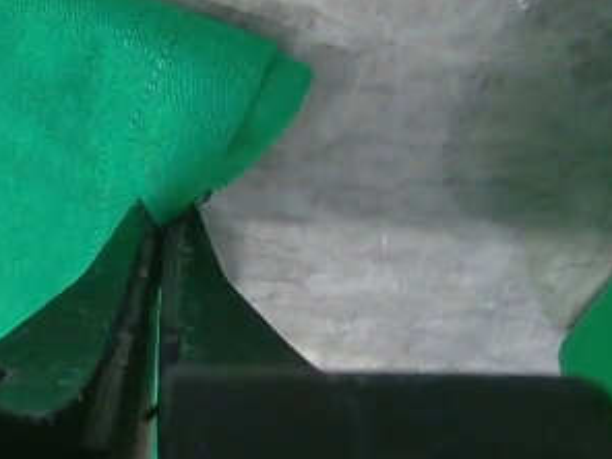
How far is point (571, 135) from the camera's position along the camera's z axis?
0.142 metres

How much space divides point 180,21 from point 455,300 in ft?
0.271

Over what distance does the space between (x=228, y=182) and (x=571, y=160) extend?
0.195ft

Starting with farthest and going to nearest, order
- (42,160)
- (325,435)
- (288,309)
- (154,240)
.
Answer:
(288,309), (42,160), (154,240), (325,435)

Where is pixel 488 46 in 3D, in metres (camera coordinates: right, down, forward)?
(0.028, -0.029, 0.129)

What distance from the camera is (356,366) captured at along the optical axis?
18.9 centimetres

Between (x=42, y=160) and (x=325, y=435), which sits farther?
(x=42, y=160)

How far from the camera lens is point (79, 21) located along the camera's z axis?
124 millimetres

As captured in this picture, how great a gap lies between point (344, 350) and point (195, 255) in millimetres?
75

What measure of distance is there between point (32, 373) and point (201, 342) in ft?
0.060

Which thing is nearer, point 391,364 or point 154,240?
point 154,240

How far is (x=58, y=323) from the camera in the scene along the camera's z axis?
0.295 feet

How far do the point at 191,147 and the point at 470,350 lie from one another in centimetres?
7.9

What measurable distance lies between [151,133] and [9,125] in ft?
0.087

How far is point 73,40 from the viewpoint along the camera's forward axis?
12.7cm

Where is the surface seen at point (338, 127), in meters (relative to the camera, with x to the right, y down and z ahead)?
(0.005, -0.018, 0.141)

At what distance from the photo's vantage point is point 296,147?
14.4 centimetres

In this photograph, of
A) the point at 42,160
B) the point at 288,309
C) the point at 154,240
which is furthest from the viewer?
the point at 288,309

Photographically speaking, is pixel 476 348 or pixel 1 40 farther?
pixel 476 348

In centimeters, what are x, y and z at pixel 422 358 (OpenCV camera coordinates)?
(2.5, 2.7, 18.6)

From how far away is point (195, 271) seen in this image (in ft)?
0.358

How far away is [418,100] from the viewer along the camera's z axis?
0.137 m

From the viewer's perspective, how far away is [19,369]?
76mm
